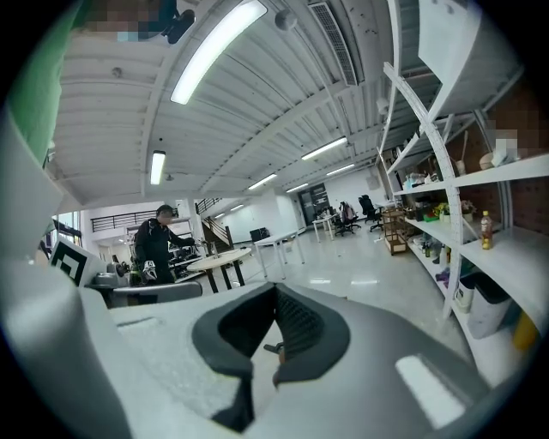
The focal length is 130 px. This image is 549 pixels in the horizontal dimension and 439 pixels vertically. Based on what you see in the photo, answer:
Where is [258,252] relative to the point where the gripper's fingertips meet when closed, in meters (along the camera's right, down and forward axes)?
(-0.360, 0.637, 2.445)

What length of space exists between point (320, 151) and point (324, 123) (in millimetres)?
689

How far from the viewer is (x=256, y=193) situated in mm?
5249

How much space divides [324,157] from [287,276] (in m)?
4.071

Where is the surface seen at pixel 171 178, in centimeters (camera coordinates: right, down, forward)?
(-225.1, -85.4, 227.1)

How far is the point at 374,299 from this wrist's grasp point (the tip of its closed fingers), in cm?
160.2

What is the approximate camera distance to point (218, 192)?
4668 mm

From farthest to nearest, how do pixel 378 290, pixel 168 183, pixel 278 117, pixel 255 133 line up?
pixel 168 183 > pixel 255 133 > pixel 278 117 > pixel 378 290

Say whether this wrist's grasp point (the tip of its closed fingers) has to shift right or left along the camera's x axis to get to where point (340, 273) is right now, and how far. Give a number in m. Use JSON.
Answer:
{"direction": "right", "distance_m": 1.028}

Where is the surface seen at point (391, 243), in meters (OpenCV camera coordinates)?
(1.947, 0.418, 1.752)

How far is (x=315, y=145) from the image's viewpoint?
335.1 cm

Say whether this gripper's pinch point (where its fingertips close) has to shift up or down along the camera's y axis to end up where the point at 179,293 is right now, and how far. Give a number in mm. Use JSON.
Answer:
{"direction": "down", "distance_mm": 36}

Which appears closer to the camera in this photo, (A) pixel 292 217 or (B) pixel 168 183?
(B) pixel 168 183

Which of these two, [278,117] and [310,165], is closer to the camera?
[278,117]

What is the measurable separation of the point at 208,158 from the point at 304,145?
2517mm

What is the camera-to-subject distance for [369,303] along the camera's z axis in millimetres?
1010

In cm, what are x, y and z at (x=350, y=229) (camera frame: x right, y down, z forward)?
(282.1, 41.9, 456.5)

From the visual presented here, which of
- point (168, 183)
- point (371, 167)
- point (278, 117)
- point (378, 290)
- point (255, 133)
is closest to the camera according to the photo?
point (378, 290)

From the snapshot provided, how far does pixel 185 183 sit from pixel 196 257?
2296 millimetres

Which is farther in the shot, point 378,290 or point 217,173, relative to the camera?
point 217,173

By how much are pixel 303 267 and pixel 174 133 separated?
3483 mm

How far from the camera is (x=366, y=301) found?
1.064 m

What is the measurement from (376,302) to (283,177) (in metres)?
4.915

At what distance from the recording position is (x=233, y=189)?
16.760ft

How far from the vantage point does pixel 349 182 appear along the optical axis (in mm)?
4777

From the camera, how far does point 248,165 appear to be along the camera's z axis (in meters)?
3.671

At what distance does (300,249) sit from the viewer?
9.303ft
